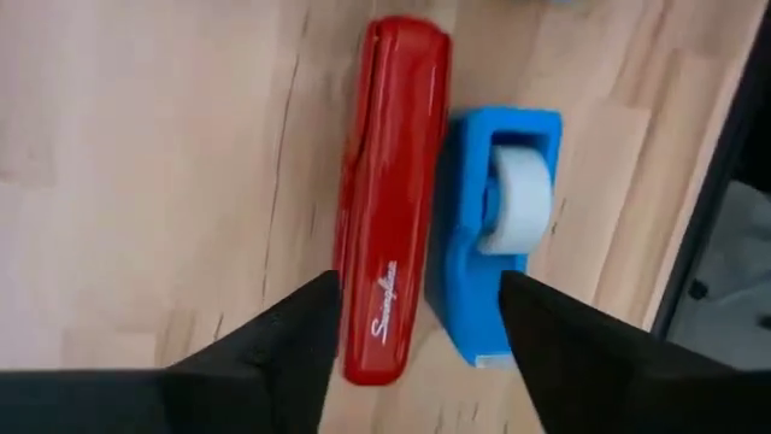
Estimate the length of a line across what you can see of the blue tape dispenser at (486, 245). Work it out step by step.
True span ≈ 11.4 cm
Opposite edges: (471, 365), (505, 108)
Span in the image = √((505 - 471)² + (365 - 108)²) = 259 px
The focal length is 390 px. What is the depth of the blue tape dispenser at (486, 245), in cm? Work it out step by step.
Distance = focal length · true span / span in the image = 390 · 11.4 / 259 = 17.2 cm
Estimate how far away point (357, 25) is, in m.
0.197
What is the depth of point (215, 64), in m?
0.189
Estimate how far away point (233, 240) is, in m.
0.211
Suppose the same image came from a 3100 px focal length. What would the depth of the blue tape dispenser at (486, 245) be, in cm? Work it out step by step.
Distance = focal length · true span / span in the image = 3100 · 11.4 / 259 = 136.4 cm
